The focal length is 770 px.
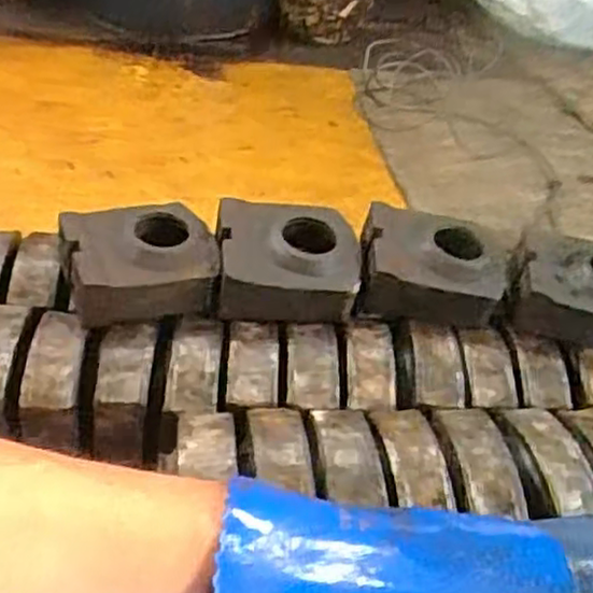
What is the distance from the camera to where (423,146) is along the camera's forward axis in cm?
189.1

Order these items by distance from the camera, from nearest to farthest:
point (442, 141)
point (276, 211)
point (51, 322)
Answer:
point (51, 322), point (276, 211), point (442, 141)

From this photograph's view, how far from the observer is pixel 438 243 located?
41.92 inches

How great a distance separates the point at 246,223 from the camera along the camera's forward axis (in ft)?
3.360

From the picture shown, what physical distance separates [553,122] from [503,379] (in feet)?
4.084

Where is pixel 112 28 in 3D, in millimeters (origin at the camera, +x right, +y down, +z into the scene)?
(-485, -707, 1995)

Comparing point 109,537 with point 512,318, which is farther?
point 512,318

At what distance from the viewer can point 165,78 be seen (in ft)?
6.365

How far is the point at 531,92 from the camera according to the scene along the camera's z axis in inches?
82.53

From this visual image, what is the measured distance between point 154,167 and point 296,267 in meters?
0.771

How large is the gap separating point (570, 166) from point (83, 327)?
134.2 cm

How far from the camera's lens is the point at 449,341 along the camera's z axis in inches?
39.94

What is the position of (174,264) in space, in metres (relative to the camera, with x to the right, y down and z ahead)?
(-0.153, -0.041, 0.966)

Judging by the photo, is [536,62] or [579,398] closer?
[579,398]

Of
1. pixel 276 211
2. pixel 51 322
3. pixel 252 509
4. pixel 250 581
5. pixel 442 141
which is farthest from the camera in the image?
pixel 442 141

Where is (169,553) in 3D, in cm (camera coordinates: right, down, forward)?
(-4.1, 8.3, 25.4)

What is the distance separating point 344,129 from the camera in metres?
1.947

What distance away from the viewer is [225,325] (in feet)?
3.265

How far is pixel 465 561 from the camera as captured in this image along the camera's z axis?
0.261m

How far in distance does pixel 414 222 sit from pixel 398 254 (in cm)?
9.2

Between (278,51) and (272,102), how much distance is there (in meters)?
0.465

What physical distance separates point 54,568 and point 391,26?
2.437 metres

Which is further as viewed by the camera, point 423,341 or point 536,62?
point 536,62
